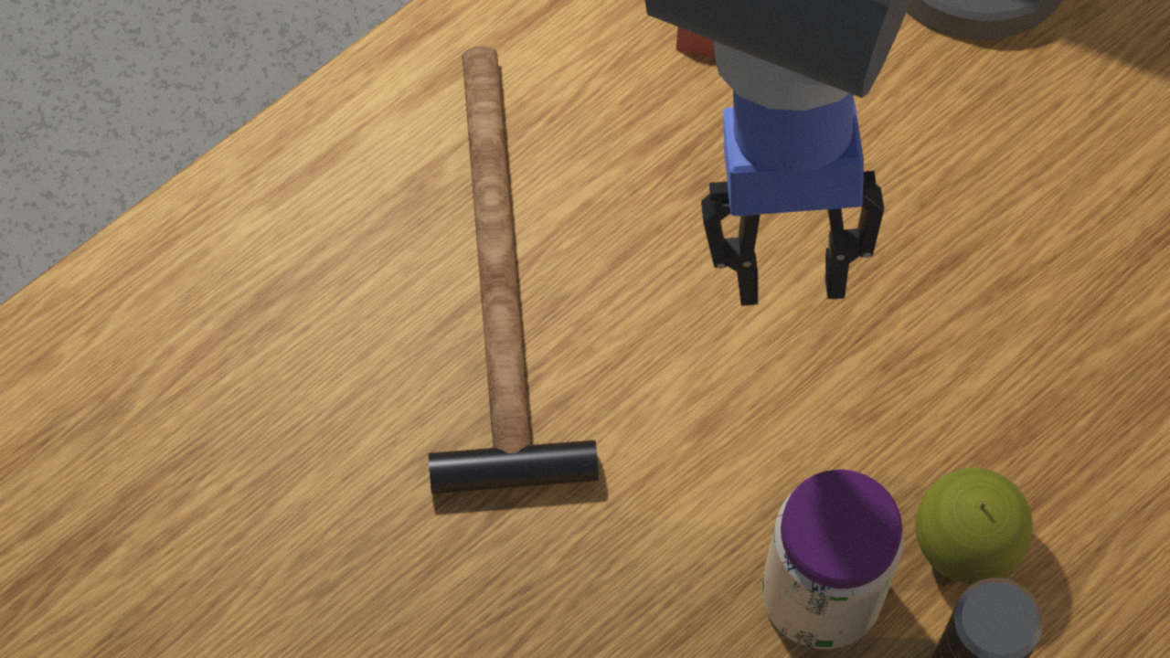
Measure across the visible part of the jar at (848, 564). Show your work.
Real size ≈ 7.6 cm
Endpoints: (771, 539), (891, 579)
Size in the image = √((891 - 771)² + (579 - 539)²) = 126 px
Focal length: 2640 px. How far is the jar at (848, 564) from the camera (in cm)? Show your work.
Distance = focal length · real size / size in the image = 2640 · 7.6 / 126 = 159.2 cm
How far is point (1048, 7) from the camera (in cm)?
186.7
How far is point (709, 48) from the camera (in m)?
1.861
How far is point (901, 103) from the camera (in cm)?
186.0
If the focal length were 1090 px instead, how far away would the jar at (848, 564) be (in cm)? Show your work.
Distance = focal length · real size / size in the image = 1090 · 7.6 / 126 = 65.7 cm
